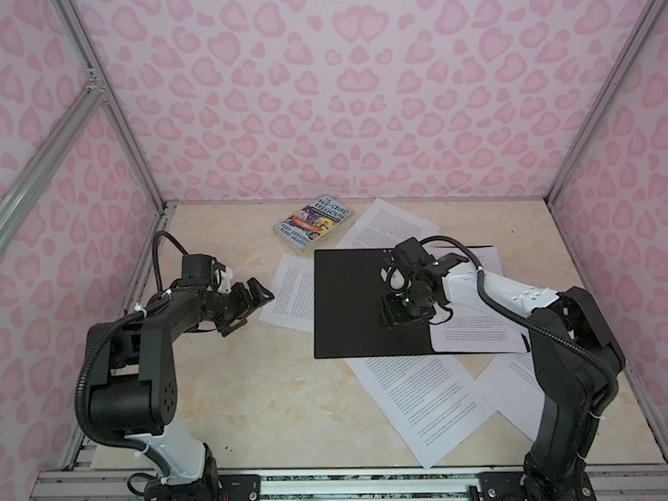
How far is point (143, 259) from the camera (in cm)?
116.5
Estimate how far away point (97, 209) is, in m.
0.985
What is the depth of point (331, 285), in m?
1.039
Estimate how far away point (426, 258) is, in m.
0.768
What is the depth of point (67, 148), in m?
0.812
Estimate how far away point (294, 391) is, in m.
0.877
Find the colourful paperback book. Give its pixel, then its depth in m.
(315, 219), 1.155 m
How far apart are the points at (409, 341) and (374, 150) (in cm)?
52.1
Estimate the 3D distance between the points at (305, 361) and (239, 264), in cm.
32.6
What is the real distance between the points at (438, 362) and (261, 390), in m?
0.391
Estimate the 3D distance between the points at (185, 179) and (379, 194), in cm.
57.7
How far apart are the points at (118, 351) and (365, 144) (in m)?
0.802
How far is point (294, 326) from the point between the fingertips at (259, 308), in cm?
9.5
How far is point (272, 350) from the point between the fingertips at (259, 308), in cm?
10.1
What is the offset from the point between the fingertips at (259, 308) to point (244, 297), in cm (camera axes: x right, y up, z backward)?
-1.2, 4.1, 10.2
